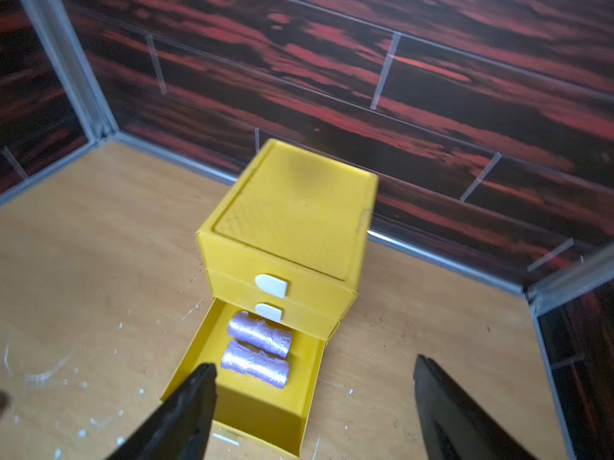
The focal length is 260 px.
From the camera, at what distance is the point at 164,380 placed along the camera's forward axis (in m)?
0.388

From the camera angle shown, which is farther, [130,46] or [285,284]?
[130,46]

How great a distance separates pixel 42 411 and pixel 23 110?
550 millimetres

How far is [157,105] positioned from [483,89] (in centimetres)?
67.7

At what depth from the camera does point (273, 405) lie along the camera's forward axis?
0.390 metres

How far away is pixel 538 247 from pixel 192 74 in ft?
2.634

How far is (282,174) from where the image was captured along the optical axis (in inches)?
14.52

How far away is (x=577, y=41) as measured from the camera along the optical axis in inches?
12.52

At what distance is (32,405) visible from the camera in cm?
34.9

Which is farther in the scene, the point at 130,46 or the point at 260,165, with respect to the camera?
the point at 130,46

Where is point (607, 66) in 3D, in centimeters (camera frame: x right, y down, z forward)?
(38.7, -19.6, 32.4)

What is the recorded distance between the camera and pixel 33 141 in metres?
0.575

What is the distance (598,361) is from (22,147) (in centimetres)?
120.6

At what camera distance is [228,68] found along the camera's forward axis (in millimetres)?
503

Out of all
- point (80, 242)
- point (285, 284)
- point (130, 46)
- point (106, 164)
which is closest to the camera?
point (285, 284)

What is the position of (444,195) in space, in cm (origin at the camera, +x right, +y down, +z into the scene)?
(28.3, -6.5, 52.4)

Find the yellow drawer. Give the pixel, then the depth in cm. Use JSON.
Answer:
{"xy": [292, 215], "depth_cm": 32.6}

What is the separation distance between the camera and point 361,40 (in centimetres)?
39.1
